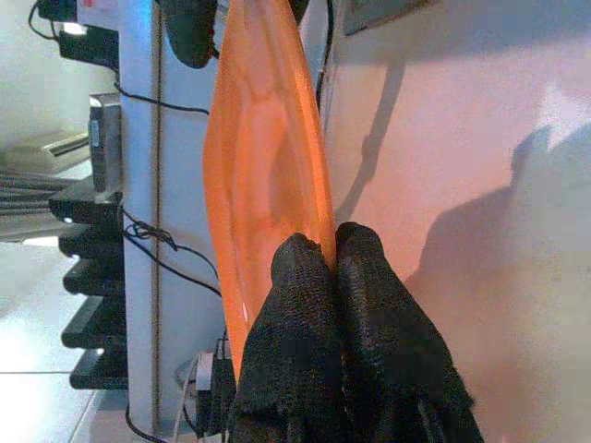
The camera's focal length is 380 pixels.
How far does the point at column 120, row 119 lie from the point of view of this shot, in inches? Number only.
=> 17.0
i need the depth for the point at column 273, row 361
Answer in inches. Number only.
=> 2.4
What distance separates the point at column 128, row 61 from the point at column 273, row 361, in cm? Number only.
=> 45.0
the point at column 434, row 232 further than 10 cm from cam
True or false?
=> true
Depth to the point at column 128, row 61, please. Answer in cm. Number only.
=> 41.5
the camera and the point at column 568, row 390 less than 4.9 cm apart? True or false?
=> false
